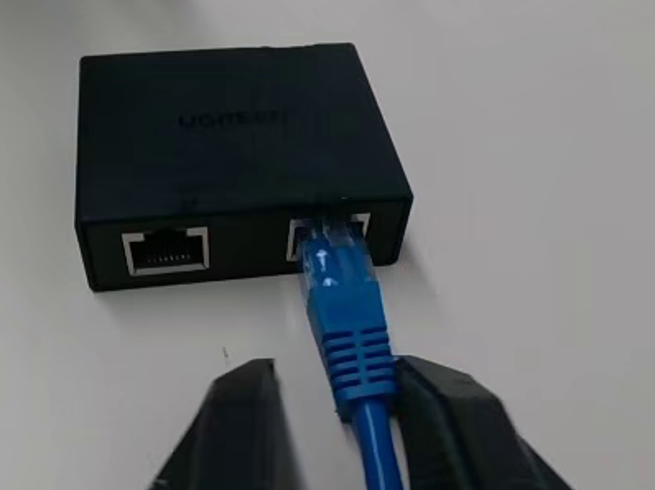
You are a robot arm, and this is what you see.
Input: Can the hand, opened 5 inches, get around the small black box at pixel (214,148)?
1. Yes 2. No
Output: 1
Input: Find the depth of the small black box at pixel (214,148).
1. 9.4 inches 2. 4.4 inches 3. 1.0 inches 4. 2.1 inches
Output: 2
